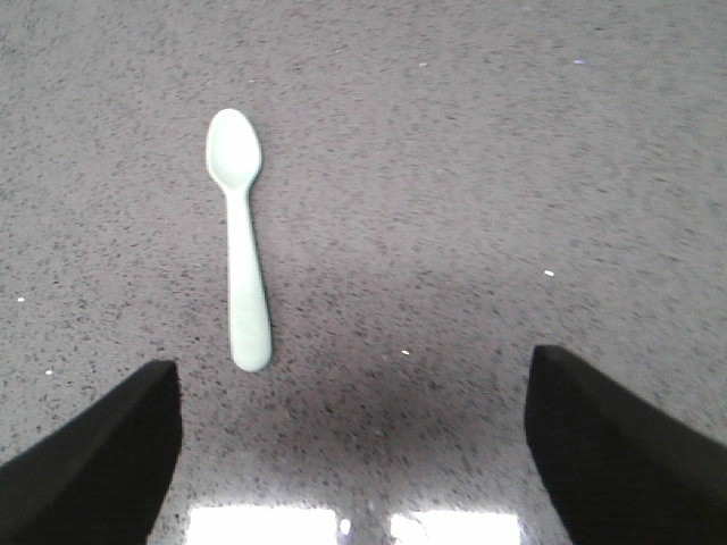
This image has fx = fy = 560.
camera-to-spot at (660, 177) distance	34.1 centimeters
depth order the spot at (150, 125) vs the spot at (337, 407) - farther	the spot at (150, 125)
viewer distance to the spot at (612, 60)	36.9 centimeters
